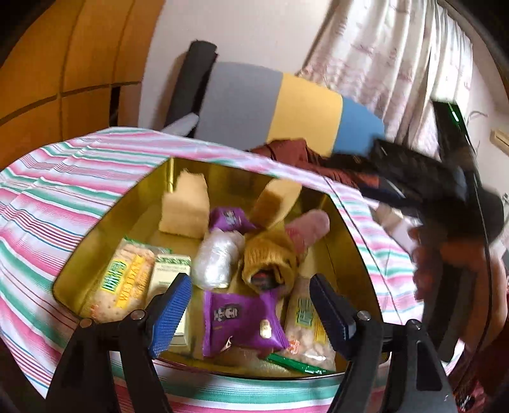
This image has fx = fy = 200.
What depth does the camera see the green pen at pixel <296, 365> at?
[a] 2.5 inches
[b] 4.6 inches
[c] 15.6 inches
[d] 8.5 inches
[b] 4.6 inches

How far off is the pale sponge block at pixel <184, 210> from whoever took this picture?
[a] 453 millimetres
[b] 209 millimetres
[b] 209 millimetres

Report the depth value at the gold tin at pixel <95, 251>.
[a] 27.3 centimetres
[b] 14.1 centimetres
[b] 14.1 centimetres

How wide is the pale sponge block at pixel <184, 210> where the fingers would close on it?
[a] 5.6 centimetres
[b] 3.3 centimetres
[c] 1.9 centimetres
[a] 5.6 centimetres

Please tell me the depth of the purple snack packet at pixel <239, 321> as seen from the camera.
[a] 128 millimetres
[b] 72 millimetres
[a] 128 millimetres

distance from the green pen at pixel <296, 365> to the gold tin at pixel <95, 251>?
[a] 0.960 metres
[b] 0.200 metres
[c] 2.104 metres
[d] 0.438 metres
[b] 0.200 metres

